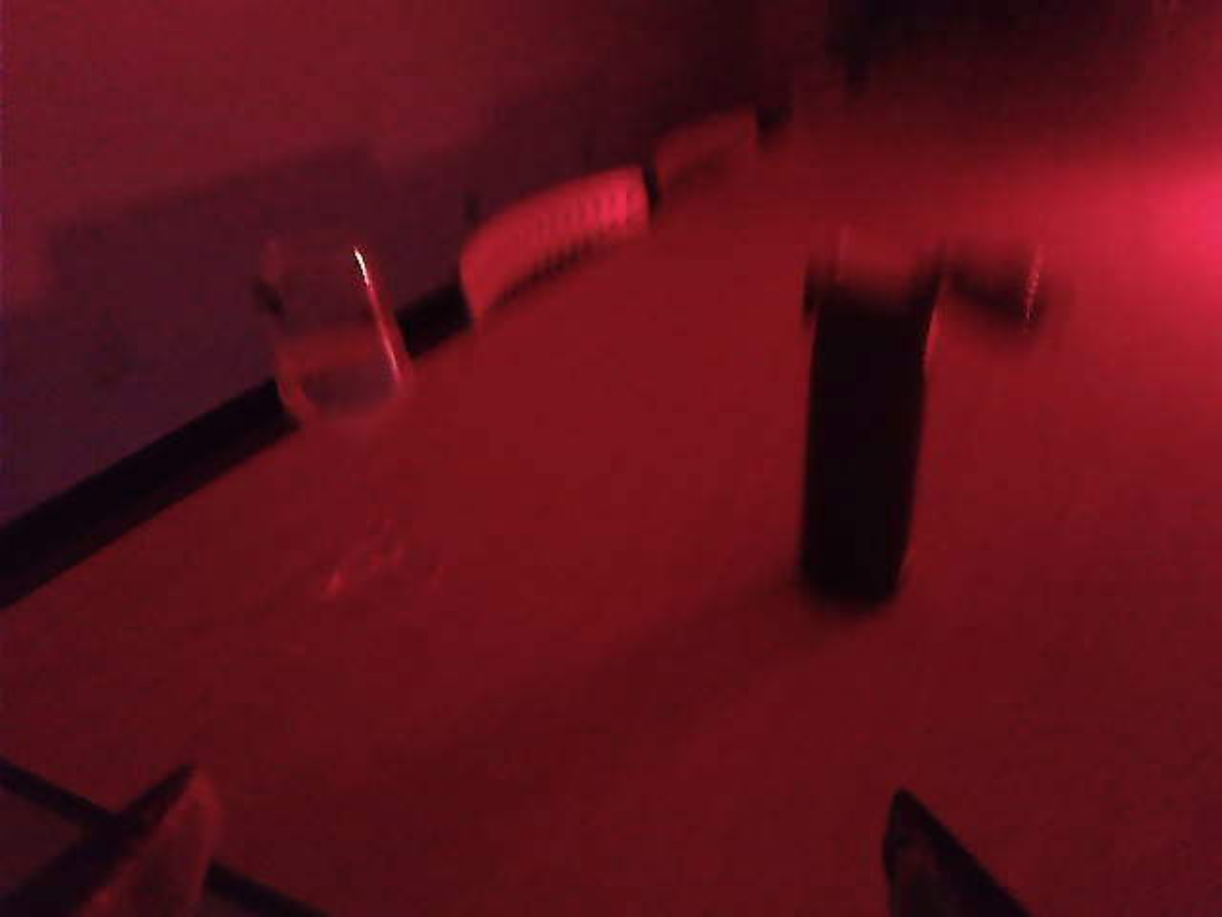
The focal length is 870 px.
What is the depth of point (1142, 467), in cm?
60.1
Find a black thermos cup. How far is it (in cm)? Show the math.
Pixel: (871, 325)
Edge pixels: (809, 427), (921, 430)
Span in pixels = √((921 - 809)² + (430 - 427)²) = 112 px
True span ≈ 6.0 cm
Depth = focal length × true span / span in pixels = 870 × 6.0 / 112 = 46.6 cm
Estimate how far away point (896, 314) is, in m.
0.432
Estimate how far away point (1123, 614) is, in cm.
48.0
